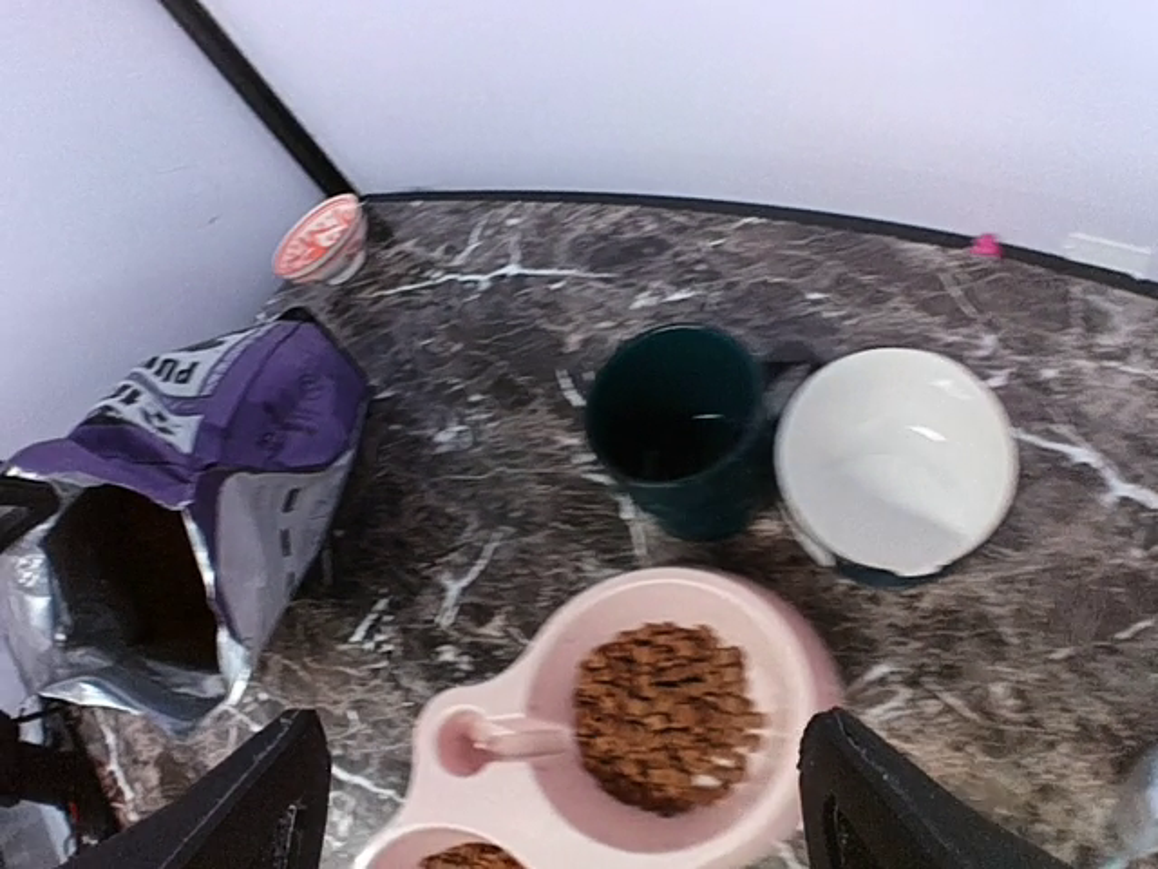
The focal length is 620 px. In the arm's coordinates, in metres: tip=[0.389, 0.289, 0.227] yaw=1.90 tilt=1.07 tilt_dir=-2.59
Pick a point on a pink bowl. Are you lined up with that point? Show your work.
Pink bowl: at (496, 777)
Where the gripper would land if lowered vertically: (735, 773)
Gap right in the image ~ -0.103 m
Gap up in the image ~ 0.001 m
Image right, in the arm's axes = (cos(yaw), sin(yaw)) = (cos(1.90), sin(1.90)) = (-0.323, 0.946)
Image up, in the arm's axes = (-sin(yaw), cos(yaw)) = (-0.946, -0.323)
Move = gap right * image right + gap up * image up = -0.103 * (-0.323, 0.946) + 0.001 * (-0.946, -0.323) = (0.032, -0.098) m
New position = tip + move = (0.389, 0.289) + (0.032, -0.098) = (0.421, 0.191) m
Length of the move = sqrt(0.032**2 + (-0.098)**2) = 0.103 m
Lined up (within 0.02 m)? 0.103 >= 0.02, so no
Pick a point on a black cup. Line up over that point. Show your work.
Black cup: at (681, 424)
Where the gripper would land if lowered vertically: (735, 773)
Gap right in the image ~ -0.009 m
Gap up in the image ~ 0.191 m
Image right, in the arm's axes = (cos(yaw), sin(yaw)) = (cos(1.90), sin(1.90)) = (-0.323, 0.946)
Image up, in the arm's axes = (-sin(yaw), cos(yaw)) = (-0.946, -0.323)
Move = gap right * image right + gap up * image up = -0.009 * (-0.323, 0.946) + 0.191 * (-0.946, -0.323) = (-0.178, -0.070) m
New position = tip + move = (0.389, 0.289) + (-0.178, -0.070) = (0.211, 0.219) m
Length of the move = sqrt((-0.178)**2 + (-0.070)**2) = 0.191 m
Lined up before moving (within 0.02 m)? 0.191 >= 0.02, so no
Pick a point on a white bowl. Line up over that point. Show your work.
White bowl: at (894, 442)
Where the gripper would land if lowered vertically: (735, 773)
Gap right in the image ~ 0.102 m
Gap up in the image ~ 0.141 m
Image right, in the arm's axes = (cos(yaw), sin(yaw)) = (cos(1.90), sin(1.90)) = (-0.323, 0.946)
Image up, in the arm's axes = (-sin(yaw), cos(yaw)) = (-0.946, -0.323)
Move = gap right * image right + gap up * image up = 0.102 * (-0.323, 0.946) + 0.141 * (-0.946, -0.323) = (-0.166, 0.051) m
New position = tip + move = (0.389, 0.289) + (-0.166, 0.051) = (0.223, 0.340) m
Length of the move = sqrt((-0.166)**2 + 0.051**2) = 0.174 m
Lined up before moving (within 0.02 m)? 0.174 >= 0.02, so no
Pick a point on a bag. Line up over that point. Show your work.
Bag: at (194, 466)
Where the gripper would land if lowered vertically: (735, 773)
Gap right in the image ~ -0.208 m
Gap up in the image ~ 0.124 m
Image right, in the arm's axes = (cos(yaw), sin(yaw)) = (cos(1.90), sin(1.90)) = (-0.323, 0.946)
Image up, in the arm's axes = (-sin(yaw), cos(yaw)) = (-0.946, -0.323)
Move = gap right * image right + gap up * image up = -0.208 * (-0.323, 0.946) + 0.124 * (-0.946, -0.323) = (-0.050, -0.237) m
New position = tip + move = (0.389, 0.289) + (-0.050, -0.237) = (0.339, 0.052) m
Length of the move = sqrt((-0.050)**2 + (-0.237)**2) = 0.242 m
Lined up before moving (within 0.02 m)? 0.242 >= 0.02, so no
